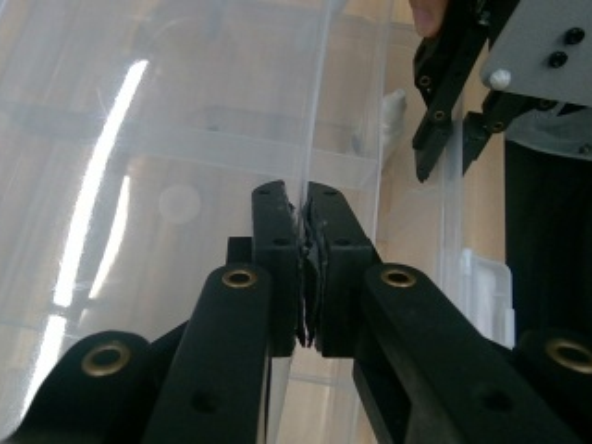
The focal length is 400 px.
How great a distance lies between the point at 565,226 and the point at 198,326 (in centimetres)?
35.6

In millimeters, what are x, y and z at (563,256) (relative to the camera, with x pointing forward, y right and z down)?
(322, 203, 26)

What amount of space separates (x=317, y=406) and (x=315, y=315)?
193mm

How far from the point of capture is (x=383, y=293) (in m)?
0.07

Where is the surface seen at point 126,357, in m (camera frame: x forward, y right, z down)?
(0.058, -0.026, 0.021)

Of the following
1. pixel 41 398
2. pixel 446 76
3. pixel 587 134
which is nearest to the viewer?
pixel 41 398

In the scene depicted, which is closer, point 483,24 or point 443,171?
point 483,24

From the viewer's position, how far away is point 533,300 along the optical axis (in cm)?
32.4

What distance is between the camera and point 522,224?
1.208 feet

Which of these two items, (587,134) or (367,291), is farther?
(587,134)

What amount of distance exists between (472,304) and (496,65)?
0.13 metres

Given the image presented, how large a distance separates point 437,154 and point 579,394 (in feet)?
0.62

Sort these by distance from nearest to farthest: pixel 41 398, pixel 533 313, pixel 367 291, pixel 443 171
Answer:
pixel 41 398
pixel 367 291
pixel 443 171
pixel 533 313

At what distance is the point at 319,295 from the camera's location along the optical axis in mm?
91

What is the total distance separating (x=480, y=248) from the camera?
0.31 m

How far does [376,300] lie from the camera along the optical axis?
0.07 metres

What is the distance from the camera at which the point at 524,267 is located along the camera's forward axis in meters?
0.34

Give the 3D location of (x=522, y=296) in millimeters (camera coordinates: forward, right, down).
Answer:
(331, 179, 59)

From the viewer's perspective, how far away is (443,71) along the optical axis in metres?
0.20

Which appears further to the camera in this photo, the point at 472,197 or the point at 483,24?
the point at 472,197

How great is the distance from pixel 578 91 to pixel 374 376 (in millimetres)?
136

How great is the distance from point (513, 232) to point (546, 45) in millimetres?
263

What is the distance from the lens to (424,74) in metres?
0.20
